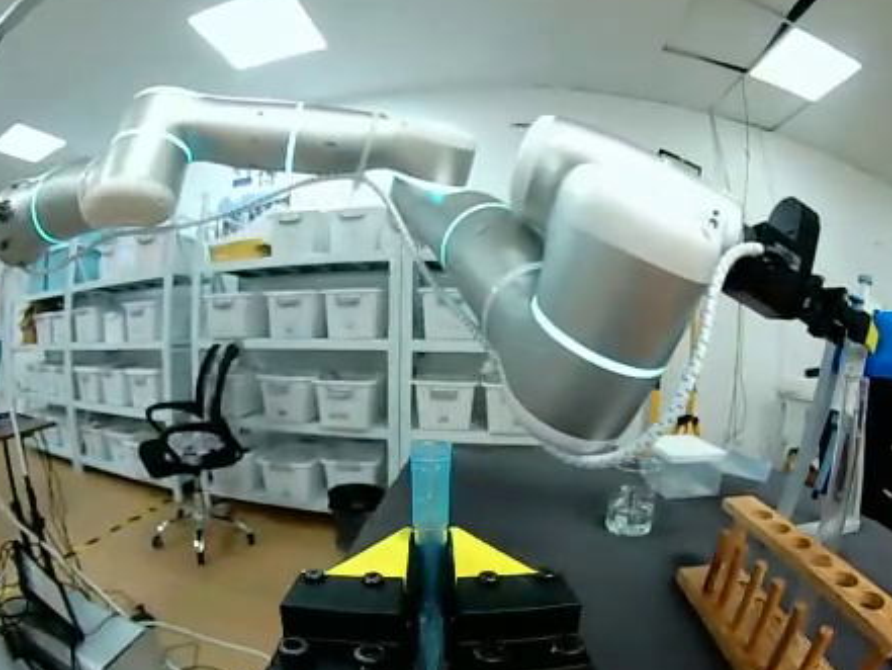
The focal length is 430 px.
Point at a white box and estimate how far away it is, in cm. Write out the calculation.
Location: (354, 310)
Edge pixels: (326, 313), (385, 313)
Size in pixels = 385 − 326 = 59 px
Real size ≈ 28.6 cm
Depth = focal length × real size ÷ size in pixels = 430 × 28.6 ÷ 59 = 208.4 cm
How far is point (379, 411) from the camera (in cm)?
208.4
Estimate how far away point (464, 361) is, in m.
2.275
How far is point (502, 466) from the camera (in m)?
0.728
